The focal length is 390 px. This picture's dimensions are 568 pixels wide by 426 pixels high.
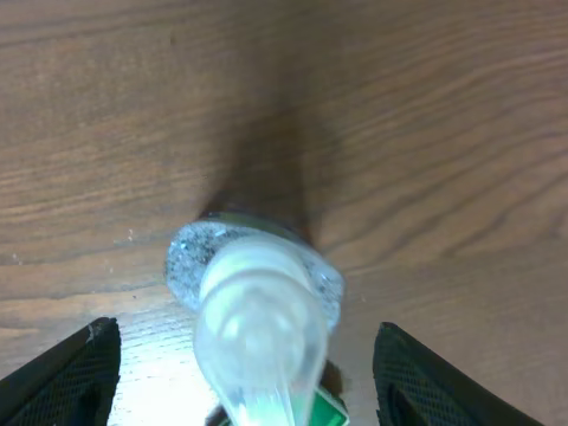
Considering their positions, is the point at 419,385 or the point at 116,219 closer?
the point at 419,385

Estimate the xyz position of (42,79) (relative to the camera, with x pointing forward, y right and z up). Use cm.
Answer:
(24.1, -16.3, 9.0)

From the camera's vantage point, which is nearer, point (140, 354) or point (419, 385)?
point (419, 385)

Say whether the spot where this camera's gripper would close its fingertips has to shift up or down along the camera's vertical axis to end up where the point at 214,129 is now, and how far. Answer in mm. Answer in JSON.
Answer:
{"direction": "up", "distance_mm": 90}

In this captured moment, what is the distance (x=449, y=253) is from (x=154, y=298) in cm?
20.4

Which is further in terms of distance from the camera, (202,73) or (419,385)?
(202,73)

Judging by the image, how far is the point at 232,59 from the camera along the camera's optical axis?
0.829ft

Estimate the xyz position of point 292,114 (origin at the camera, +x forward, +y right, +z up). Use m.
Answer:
(0.259, 0.005, 0.066)

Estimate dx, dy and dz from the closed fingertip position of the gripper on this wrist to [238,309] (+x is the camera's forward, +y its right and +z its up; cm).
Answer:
(1.8, -0.3, 0.6)

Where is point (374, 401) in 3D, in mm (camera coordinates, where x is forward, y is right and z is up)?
(274, 62, -131)

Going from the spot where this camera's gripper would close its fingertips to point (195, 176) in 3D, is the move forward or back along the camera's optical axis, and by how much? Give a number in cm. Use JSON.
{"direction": "forward", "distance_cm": 16.0}

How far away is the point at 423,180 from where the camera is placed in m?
0.269

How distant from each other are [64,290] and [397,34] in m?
0.284

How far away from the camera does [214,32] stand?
25.0 centimetres

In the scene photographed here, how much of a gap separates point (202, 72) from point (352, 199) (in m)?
0.131

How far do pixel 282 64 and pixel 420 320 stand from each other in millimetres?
197

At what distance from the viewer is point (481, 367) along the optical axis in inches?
11.02

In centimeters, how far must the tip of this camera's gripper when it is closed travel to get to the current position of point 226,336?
1.8

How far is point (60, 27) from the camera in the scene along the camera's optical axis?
0.240 meters

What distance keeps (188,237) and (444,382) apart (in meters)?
0.115

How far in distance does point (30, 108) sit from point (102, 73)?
0.180 feet

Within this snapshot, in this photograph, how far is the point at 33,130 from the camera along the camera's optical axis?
9.54 inches

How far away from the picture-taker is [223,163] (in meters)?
0.256

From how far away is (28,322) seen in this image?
0.249m

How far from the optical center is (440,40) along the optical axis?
265 mm
